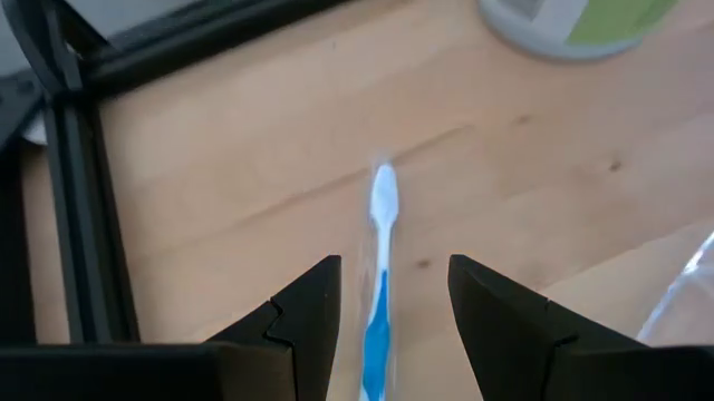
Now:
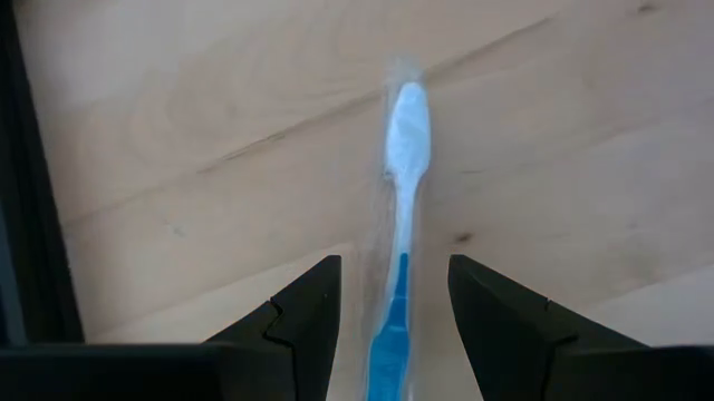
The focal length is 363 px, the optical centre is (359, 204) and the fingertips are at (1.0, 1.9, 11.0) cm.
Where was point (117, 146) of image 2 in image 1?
[174, 207]
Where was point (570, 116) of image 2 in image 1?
[484, 185]
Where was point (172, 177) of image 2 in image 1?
[214, 228]
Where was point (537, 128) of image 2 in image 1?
[463, 192]
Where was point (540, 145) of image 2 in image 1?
[466, 203]
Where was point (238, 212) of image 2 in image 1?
[262, 251]
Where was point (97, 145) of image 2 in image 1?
[159, 207]
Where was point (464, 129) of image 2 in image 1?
[419, 193]
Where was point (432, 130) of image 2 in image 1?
[399, 193]
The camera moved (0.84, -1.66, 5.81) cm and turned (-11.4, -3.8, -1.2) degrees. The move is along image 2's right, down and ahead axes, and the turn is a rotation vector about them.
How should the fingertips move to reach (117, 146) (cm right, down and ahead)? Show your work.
Same point in image 1: (174, 207)
Lens distortion: small
Without the rotation = (174, 207) rotated by (11.4, 3.8, 1.2) degrees = (201, 131)
Parallax in x = 201 - 117 = 84 px
Pixels from centre = 201 - 359 = -158 px
Depth = (focal length * move right - pixels from centre * move ahead) / parallax = (363 * 0.84 - (-158) * 5.81) / 84 = (304.92 - (-917.98)) / 84 = 1222.9 / 84 = 14.6 cm
Right of the camera = (x - centre x) * depth / focal length = (117 - 359) * 14.6 / 363 = -9.7 cm
Down from the camera = (y - centre y) * depth / focal length = (146 - 204) * 14.6 / 363 = -2.3 cm
Offset = (right, down, depth) - fingertips = (-9.7, -2.3, 14.6) - (1.0, 1.9, 11.0) = (-10.7, -4.2, 3.6) cm
Would closing now pinch that exact spot? no
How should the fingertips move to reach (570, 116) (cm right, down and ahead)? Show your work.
Same point in image 1: (484, 185)
Lens distortion: small
Without the rotation = (484, 185) rotated by (11.4, 3.8, 1.2) degrees = (517, 112)
Parallax in x = 517 - 570 = -53 px
Pixels from centre = 517 - 359 = 158 px
Depth = (focal length * move right - pixels from centre * move ahead) / parallax = (363 * 0.84 - 158 * 5.81) / (-53) = (304.92 - 917.98) / (-53) = -613.06 / (-53) = 11.6 cm
Right of the camera = (x - centre x) * depth / focal length = (570 - 359) * 11.6 / 363 = 6.7 cm
Down from the camera = (y - centre y) * depth / focal length = (116 - 204) * 11.6 / 363 = -2.8 cm
Offset = (right, down, depth) - fingertips = (6.7, -2.8, 11.6) - (1.0, 1.9, 11.0) = (5.7, -4.7, 0.6) cm
Would closing now pinch that exact spot? no
